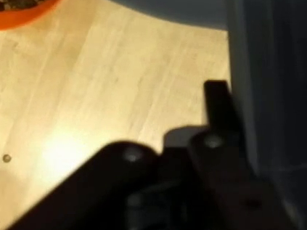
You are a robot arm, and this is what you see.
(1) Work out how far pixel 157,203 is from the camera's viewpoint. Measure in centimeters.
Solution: I'd say 12 cm.
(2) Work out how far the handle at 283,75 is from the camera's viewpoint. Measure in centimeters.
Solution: I'd say 15 cm.
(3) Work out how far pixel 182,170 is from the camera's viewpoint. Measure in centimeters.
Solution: I'd say 12 cm.
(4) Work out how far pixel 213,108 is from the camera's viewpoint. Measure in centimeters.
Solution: I'd say 15 cm.
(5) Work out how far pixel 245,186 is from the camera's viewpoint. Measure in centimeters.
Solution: I'd say 10 cm.
